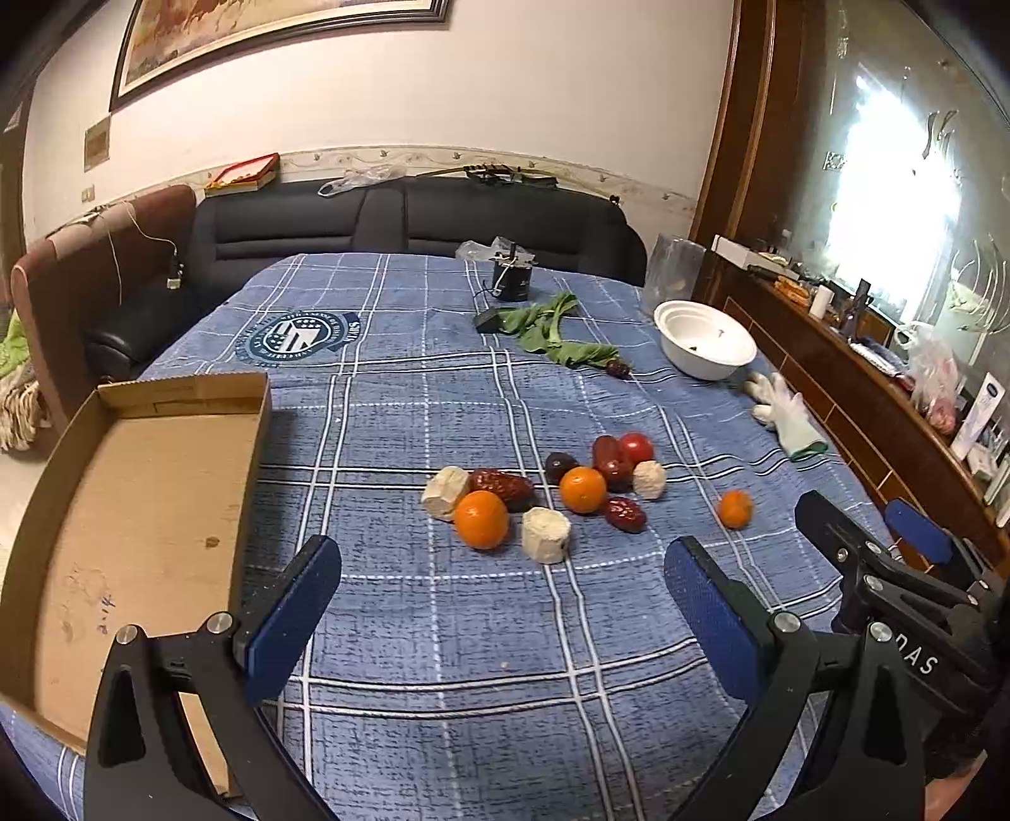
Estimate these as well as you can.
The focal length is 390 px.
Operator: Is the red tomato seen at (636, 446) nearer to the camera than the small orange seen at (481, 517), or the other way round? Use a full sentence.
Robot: Of the small orange seen at (481, 517) and the red tomato seen at (636, 446), nearest the camera position is the small orange.
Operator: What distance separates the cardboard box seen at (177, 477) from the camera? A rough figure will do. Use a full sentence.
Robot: Seen from the camera, the cardboard box seen at (177, 477) lies at a depth of 21 cm.
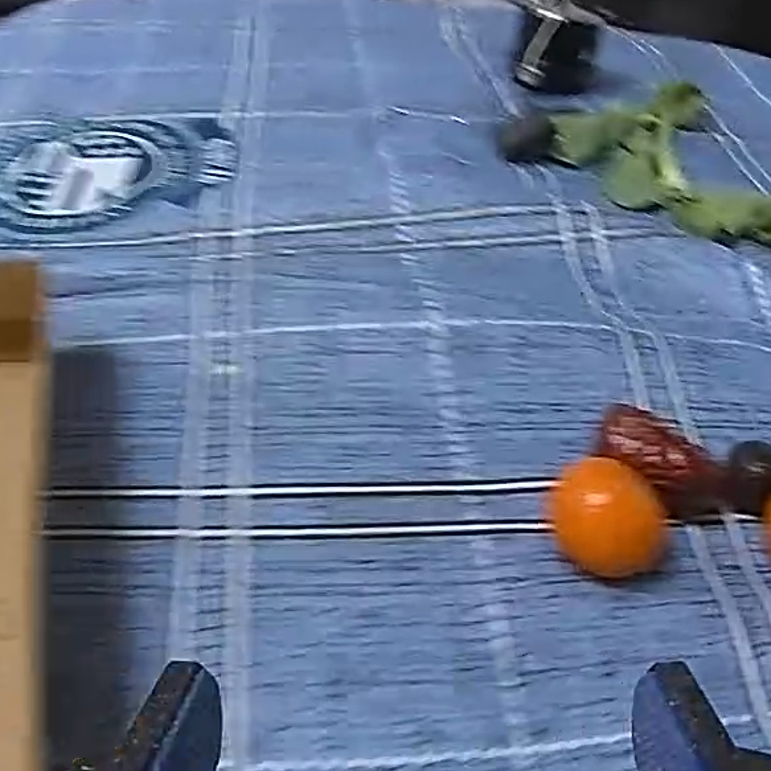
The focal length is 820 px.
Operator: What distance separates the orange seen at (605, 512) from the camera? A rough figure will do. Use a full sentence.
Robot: Seen from the camera, the orange seen at (605, 512) lies at a depth of 22 cm.
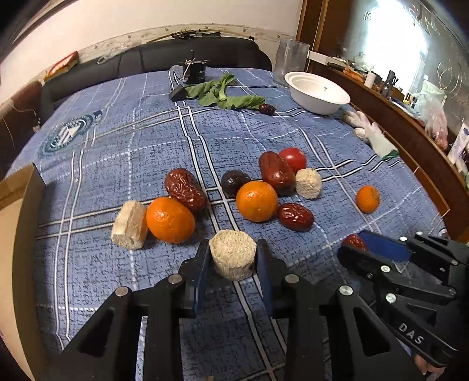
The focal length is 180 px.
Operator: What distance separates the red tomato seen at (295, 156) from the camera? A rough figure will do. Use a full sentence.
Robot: Seen from the camera, the red tomato seen at (295, 156) lies at a depth of 18 cm.
